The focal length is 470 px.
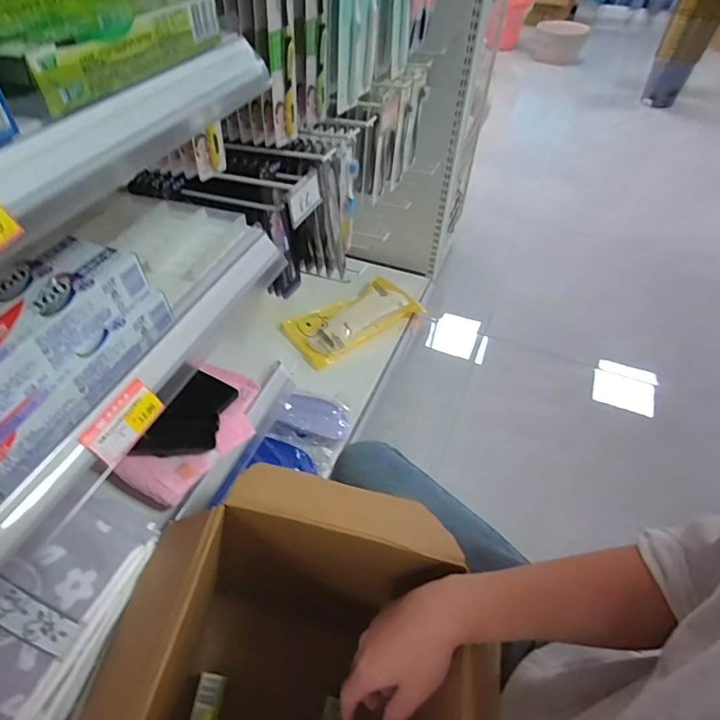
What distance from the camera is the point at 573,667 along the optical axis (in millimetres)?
440

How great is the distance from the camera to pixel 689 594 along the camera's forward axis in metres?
0.382

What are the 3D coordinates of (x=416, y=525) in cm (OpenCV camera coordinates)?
(5.5, 16.4, 47.4)

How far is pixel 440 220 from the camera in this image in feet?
5.101

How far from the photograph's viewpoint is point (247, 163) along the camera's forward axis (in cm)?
73.3

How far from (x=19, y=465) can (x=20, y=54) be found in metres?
0.260

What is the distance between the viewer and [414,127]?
3.723 feet

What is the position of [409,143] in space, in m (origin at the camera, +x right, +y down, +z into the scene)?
(0.118, -0.529, 1.153)

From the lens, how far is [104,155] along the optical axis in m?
0.307

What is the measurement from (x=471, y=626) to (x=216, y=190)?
0.610 meters

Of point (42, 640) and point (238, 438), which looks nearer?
point (42, 640)

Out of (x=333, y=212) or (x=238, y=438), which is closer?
(x=238, y=438)

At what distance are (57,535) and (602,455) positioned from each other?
144.3 cm

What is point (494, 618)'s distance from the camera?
0.384m

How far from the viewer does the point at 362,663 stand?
1.312 feet

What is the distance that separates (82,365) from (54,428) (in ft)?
0.166

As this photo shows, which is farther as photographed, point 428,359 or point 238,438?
point 428,359

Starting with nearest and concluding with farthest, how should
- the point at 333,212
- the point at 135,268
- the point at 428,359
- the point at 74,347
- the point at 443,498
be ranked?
the point at 74,347 < the point at 135,268 < the point at 443,498 < the point at 333,212 < the point at 428,359

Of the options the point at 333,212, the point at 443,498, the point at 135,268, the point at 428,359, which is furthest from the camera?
the point at 428,359

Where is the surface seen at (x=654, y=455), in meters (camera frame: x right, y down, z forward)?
(0.845, 0.274, 1.414)

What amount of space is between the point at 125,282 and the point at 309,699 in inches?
26.47

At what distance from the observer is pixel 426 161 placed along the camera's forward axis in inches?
50.75

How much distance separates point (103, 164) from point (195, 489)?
374 millimetres
